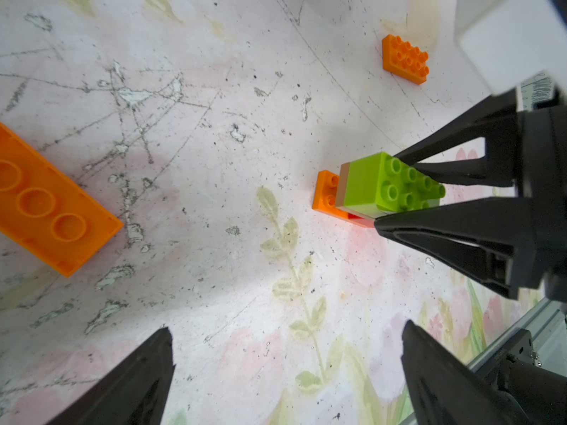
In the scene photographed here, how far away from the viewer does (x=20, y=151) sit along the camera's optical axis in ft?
0.357

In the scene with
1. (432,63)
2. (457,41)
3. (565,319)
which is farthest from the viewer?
(565,319)

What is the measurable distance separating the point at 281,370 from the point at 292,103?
194mm

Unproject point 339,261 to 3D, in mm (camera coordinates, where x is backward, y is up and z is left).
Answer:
(-210, -40, -49)

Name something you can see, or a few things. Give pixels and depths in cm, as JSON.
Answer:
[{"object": "upturned orange brick", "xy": [27, 198], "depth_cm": 11.0}, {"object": "pink floral mat", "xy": [211, 258], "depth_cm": 15.9}, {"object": "orange base brick", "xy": [327, 191], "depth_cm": 19.6}, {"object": "green brick", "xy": [369, 180], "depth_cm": 14.9}]

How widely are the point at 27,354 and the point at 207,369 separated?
0.088 metres

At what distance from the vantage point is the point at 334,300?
0.676 feet

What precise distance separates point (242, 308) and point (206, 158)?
0.099 metres

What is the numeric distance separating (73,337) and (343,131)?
0.228m

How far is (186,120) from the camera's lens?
0.155 m

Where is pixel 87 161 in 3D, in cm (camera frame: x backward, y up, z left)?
(-13.0, 2.6, 10.6)

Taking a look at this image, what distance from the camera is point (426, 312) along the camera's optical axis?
26.6 centimetres

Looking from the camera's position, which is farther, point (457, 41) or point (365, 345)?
point (365, 345)

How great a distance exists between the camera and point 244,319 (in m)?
0.168

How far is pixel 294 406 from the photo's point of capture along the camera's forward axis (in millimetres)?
184

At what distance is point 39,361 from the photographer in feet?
0.392

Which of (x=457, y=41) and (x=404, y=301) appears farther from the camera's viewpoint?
(x=404, y=301)

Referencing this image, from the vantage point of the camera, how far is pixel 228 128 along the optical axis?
0.550 feet
